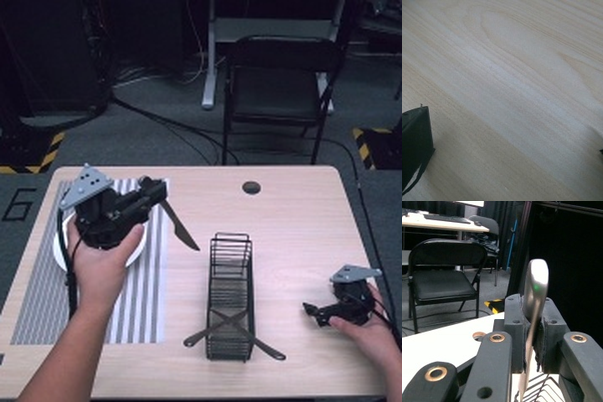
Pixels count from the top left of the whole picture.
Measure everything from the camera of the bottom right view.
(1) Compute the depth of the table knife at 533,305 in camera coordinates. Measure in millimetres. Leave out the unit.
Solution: 81
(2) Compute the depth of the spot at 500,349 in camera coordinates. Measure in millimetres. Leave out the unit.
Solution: 64
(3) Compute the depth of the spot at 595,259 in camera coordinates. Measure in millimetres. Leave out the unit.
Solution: 1111
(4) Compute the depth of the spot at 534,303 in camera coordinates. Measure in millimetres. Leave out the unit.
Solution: 80
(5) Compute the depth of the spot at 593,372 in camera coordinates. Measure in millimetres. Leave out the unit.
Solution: 53
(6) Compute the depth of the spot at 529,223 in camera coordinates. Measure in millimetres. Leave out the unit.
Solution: 1528
